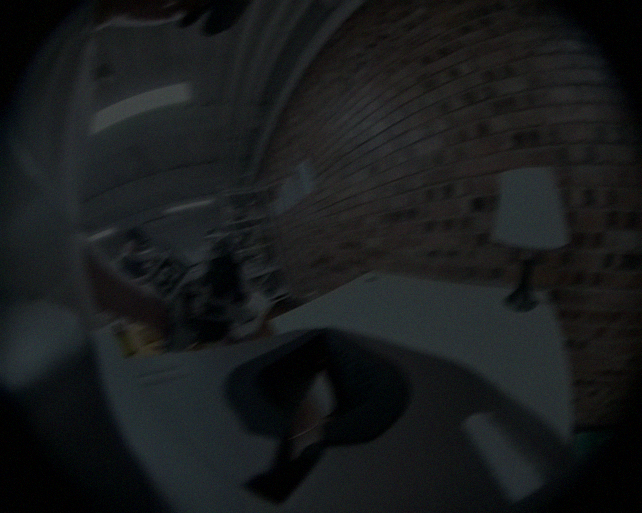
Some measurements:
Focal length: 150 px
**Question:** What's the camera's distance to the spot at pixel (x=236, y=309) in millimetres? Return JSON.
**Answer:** {"result_mm": 234}

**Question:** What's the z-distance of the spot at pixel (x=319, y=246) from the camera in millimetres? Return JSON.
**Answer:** {"result_mm": 1283}

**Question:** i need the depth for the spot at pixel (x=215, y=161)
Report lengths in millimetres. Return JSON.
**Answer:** {"result_mm": 2560}

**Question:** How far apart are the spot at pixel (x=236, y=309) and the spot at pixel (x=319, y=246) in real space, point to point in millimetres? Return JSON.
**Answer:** {"result_mm": 1068}

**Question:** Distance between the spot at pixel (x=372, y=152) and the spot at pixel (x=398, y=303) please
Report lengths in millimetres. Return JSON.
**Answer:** {"result_mm": 682}

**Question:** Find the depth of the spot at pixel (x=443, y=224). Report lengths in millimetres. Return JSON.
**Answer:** {"result_mm": 481}

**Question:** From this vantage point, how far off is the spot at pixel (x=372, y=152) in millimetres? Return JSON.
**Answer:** {"result_mm": 635}

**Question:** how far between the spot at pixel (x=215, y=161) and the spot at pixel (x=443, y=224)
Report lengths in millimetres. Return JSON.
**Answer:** {"result_mm": 3954}

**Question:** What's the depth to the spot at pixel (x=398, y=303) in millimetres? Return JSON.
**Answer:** {"result_mm": 478}

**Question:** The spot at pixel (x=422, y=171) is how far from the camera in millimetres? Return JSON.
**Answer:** {"result_mm": 485}

